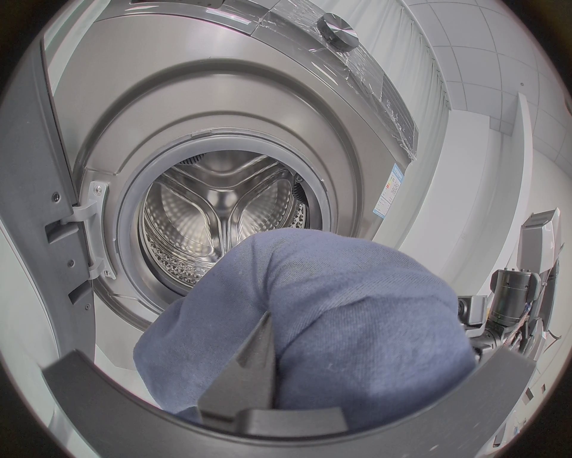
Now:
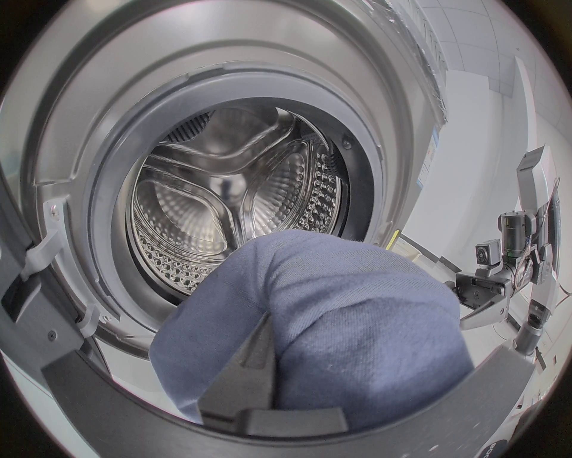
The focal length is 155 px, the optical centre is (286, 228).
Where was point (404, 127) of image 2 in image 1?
[356, 167]
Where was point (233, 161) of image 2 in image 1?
[229, 179]
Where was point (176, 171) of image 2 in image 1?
[181, 179]
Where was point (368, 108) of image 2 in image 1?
[318, 154]
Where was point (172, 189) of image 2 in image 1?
[175, 193]
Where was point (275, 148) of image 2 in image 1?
[267, 171]
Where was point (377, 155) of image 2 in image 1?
[325, 188]
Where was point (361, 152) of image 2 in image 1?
[310, 186]
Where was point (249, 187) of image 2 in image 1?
[239, 202]
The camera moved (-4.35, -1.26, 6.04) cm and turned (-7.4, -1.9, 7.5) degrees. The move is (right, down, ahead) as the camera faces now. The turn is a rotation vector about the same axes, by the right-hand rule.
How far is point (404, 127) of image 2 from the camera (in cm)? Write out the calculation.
Match in image 1: (356, 167)
Lens distortion: too large to triangulate
Depth by eye ≈ 13.8 cm
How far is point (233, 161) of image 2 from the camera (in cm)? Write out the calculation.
Match in image 1: (229, 179)
Lens distortion: small
Corrected for the turn = (229, 179) rotated by (7.4, 1.9, -7.5) degrees = (225, 165)
Shift in x = 225 - 233 = -8 px, too small to triangulate
Depth by eye ≈ 33.1 cm
